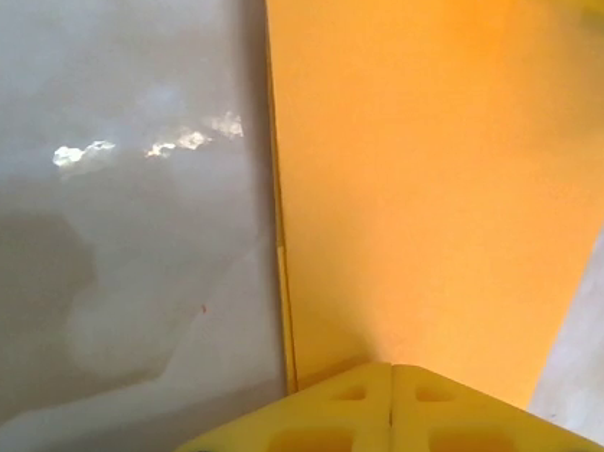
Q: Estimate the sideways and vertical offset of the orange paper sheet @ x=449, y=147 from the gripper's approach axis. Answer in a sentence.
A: In the tool frame, pointing the fingers straight at the orange paper sheet @ x=449, y=147 calls for a shift of 10 millimeters right and 34 millimeters up.
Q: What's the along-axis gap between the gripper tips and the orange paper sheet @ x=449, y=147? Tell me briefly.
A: Roughly 25 millimeters ahead of the tips.
